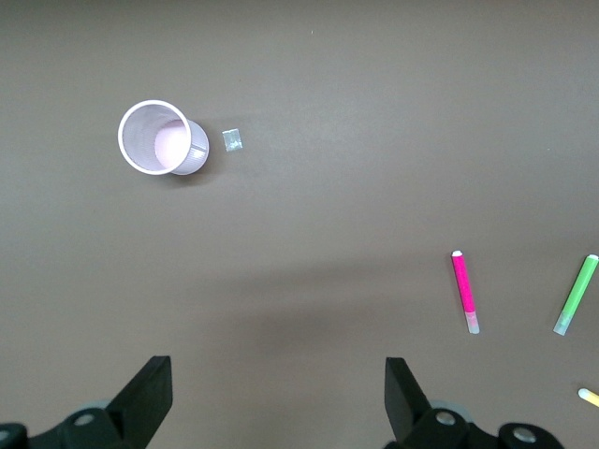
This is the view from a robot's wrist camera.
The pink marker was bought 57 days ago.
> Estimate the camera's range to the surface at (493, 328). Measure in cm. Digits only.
57.4
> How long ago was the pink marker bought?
57 days ago
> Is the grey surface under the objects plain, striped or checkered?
Plain
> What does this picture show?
A robot gripper's dark fingers reach over a plain grey surface with a white mug, a small pale square and a few brightly coloured markers on it.
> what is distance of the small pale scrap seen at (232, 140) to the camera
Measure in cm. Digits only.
53.1
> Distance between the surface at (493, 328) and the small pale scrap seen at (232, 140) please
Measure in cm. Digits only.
50.1
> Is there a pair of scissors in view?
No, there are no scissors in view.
